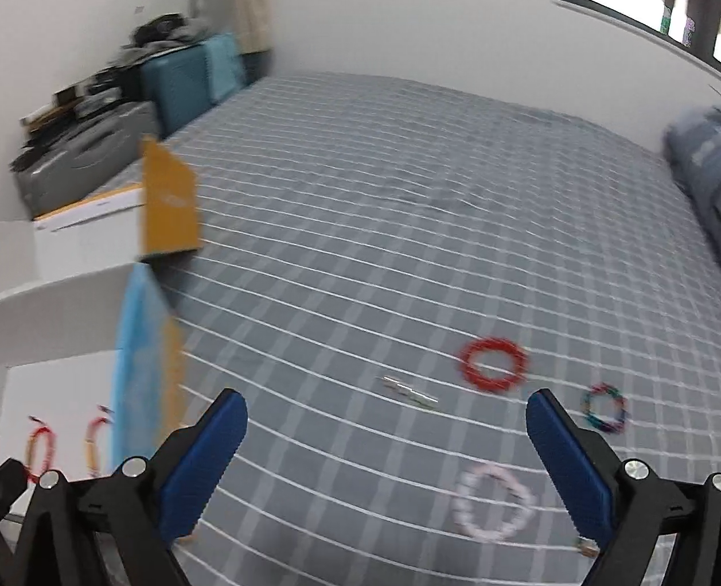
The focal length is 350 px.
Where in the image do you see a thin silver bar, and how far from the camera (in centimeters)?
(410, 390), 33.3 centimeters

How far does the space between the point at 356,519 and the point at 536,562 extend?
0.16 metres

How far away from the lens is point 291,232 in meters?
0.53

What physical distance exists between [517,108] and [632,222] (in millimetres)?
521

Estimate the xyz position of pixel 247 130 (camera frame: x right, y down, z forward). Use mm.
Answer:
(-306, -427, 834)

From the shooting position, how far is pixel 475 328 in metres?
0.40

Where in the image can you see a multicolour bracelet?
(604, 408)

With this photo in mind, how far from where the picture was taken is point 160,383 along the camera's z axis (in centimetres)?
27.6

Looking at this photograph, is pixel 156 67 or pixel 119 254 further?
pixel 156 67

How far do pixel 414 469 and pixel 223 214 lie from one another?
1.625ft

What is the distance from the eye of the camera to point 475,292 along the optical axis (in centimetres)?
44.3

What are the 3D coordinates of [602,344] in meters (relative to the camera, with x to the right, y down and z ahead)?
(0.310, 0.066, 0.375)

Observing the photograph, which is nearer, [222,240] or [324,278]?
[324,278]

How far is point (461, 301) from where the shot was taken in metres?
0.43

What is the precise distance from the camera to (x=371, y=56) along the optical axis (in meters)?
0.99

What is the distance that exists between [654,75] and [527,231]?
31.86 inches

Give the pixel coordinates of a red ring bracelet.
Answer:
(493,364)

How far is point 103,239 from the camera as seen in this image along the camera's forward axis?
46.2 cm

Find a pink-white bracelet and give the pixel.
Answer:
[490, 503]

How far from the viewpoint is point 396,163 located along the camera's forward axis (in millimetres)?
709

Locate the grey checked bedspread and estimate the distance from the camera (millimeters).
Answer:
[381,210], 579 millimeters

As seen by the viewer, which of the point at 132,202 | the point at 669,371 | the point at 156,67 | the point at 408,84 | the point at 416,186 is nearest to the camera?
the point at 669,371
